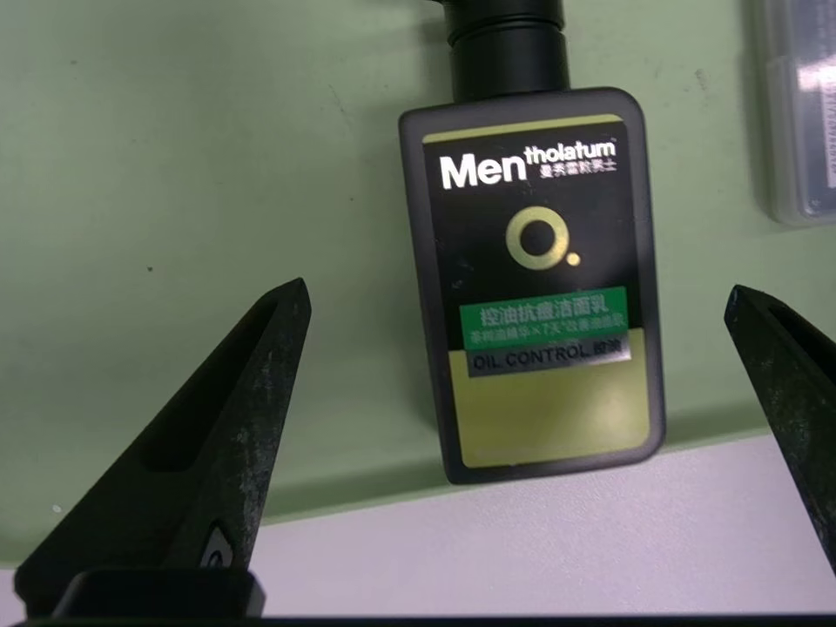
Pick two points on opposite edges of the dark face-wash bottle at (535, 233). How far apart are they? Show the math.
True size ≈ 6.1 cm
Opposite edges: (414, 246), (651, 222)
Size in the image = √((651 - 414)² + (246 - 222)²) = 238 px
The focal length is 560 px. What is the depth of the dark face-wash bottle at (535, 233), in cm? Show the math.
Distance from the camera = focal length × true size / size in the image = 560 × 6.1 / 238 = 14.4 cm
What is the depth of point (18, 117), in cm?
16.8
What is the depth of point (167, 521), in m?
0.07
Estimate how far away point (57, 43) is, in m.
0.17
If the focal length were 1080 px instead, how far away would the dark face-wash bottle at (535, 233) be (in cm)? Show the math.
Distance from the camera = focal length × true size / size in the image = 1080 × 6.1 / 238 = 27.7 cm
